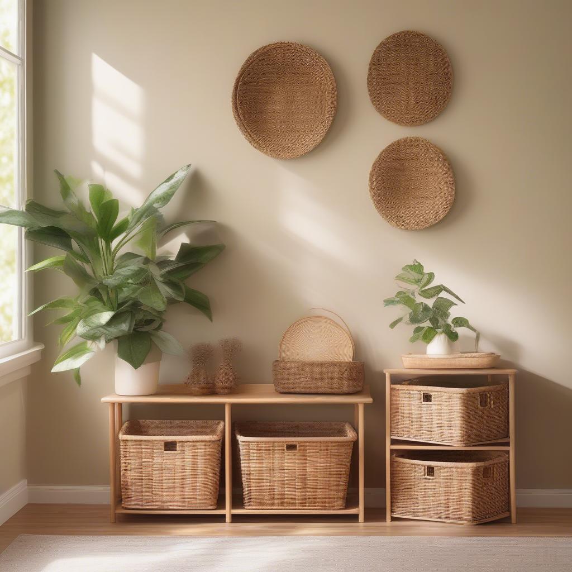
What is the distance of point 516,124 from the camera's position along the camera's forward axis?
10.1 ft

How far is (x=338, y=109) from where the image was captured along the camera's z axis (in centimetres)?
310

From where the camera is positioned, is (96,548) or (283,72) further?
(283,72)

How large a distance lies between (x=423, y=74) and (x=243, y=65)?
0.90 metres

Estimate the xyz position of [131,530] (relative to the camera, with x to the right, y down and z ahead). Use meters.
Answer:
(-0.69, 1.10, 2.75)

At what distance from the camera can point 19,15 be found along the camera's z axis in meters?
3.02

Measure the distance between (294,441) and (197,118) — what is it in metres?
1.67

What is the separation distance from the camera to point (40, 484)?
3.15 meters

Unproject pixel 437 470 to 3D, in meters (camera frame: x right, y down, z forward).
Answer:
(0.68, 0.83, 2.77)

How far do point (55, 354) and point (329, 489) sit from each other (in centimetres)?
154

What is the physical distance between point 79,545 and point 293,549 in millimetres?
895

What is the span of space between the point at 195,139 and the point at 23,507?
2.03 meters

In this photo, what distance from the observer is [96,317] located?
2.66m

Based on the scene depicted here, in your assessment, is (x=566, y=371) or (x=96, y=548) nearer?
(x=96, y=548)

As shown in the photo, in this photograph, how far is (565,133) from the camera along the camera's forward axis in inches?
120

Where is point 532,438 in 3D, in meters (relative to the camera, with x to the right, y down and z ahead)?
(1.24, 0.77, 3.09)

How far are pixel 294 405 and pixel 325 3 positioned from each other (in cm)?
205

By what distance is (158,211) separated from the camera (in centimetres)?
293

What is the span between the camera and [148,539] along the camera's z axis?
2631mm

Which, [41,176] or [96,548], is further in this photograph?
[41,176]

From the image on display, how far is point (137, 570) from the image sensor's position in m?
2.33
